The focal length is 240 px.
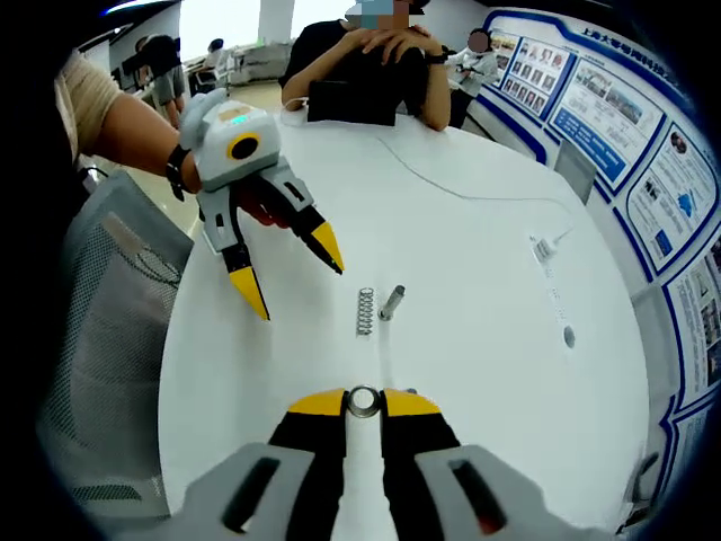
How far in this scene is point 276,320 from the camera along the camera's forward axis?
0.24 m

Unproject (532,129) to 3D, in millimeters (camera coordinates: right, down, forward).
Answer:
(1928, -1731, 1816)

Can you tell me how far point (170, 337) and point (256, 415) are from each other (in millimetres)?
136

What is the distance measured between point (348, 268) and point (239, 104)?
0.21 metres

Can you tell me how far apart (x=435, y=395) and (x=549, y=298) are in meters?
0.28

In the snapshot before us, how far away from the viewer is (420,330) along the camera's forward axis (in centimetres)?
25.9

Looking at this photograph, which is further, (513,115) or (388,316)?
(513,115)

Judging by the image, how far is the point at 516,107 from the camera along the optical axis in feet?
6.42

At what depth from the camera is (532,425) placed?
210mm

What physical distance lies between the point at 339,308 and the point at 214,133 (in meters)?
0.21

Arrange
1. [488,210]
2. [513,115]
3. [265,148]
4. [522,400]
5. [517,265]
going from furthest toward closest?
[513,115]
[488,210]
[517,265]
[522,400]
[265,148]

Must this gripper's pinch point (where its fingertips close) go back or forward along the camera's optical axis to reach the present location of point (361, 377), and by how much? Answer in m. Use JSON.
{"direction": "forward", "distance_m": 0.097}

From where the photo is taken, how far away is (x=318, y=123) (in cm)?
48.1

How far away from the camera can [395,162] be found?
0.43m

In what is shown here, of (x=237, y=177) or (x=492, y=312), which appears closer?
(x=237, y=177)

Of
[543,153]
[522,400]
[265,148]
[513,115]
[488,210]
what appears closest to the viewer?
[265,148]

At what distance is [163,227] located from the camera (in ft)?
0.71

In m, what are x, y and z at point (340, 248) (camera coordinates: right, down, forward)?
(-0.031, -0.039, 0.298)

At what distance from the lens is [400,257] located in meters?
0.31

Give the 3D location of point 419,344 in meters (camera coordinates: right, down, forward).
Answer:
(0.060, 0.072, 0.250)

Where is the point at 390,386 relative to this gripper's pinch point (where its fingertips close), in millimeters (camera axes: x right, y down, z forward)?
(21, 46, 96)

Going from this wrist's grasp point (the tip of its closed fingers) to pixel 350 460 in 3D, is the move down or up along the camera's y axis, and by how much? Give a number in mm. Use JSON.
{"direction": "down", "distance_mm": 110}

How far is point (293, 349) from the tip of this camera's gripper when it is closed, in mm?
126

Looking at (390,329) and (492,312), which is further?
(492,312)

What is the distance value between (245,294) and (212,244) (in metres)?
0.05

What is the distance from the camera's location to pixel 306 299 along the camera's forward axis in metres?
0.26

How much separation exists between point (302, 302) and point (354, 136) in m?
0.40
